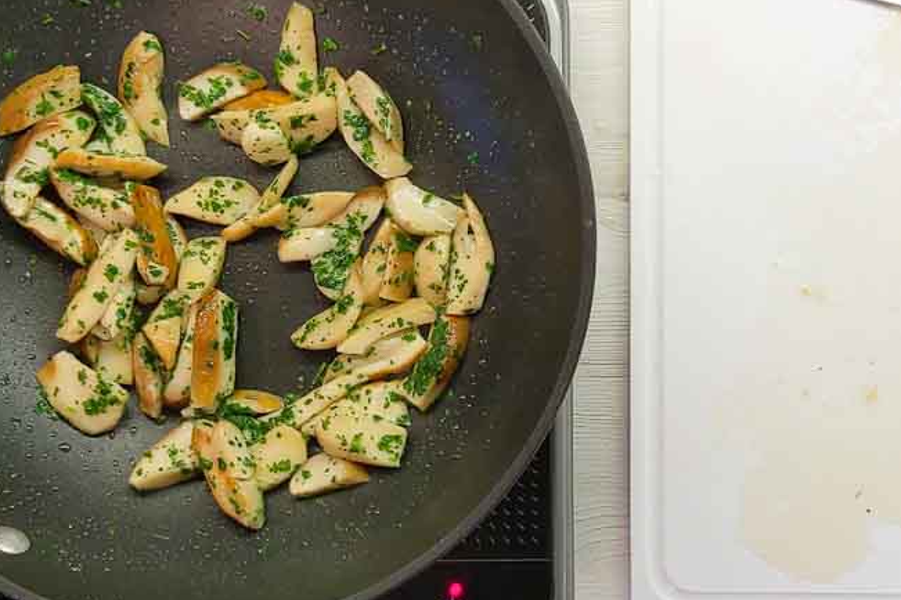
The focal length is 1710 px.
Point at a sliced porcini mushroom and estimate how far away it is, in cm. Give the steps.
Location: (353, 378)
Endpoints: (267, 419), (422, 338)
Size in the image = sqrt((422 - 267)^2 + (419 - 338)^2) = 175 px
Physical size: about 7.2 cm
Distance from the camera = focal length * physical size / size in the image = 1710 * 7.2 / 175 = 70.4 cm
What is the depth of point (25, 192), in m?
0.708
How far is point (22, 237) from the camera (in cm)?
72.0
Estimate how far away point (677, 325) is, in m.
0.731
